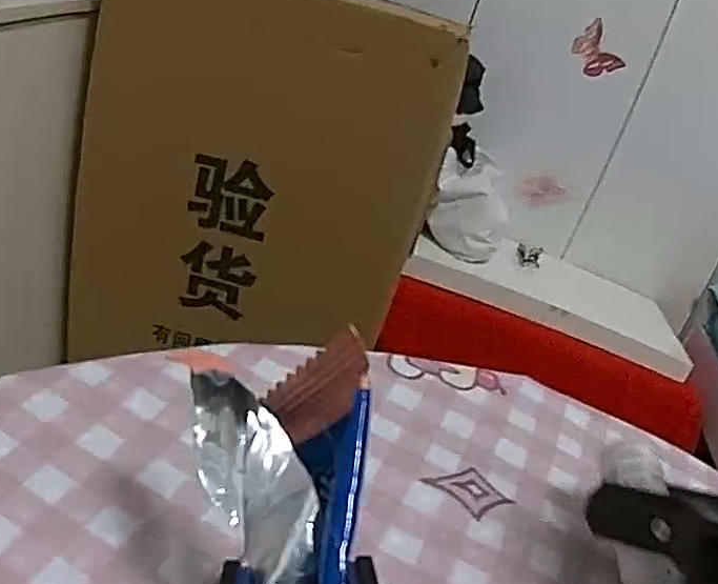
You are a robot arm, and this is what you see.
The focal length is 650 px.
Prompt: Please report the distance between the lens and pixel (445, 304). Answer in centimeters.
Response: 118.9 centimeters.

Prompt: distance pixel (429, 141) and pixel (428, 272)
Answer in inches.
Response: 19.9 inches.

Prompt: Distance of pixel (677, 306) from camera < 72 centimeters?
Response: No.

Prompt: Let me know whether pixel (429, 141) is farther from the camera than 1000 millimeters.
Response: No.

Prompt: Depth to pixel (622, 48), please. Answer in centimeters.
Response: 127.3 centimeters.

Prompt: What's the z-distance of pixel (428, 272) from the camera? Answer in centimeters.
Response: 121.5 centimeters.

